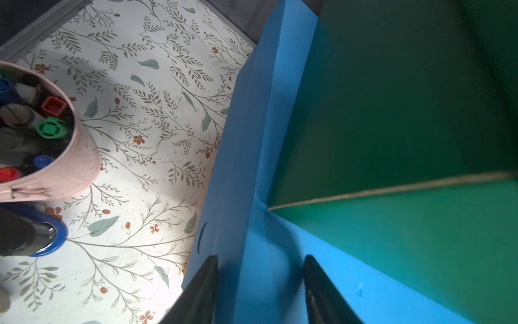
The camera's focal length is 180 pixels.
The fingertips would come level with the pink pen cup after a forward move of 8.5 centimeters.
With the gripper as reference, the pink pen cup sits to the left.
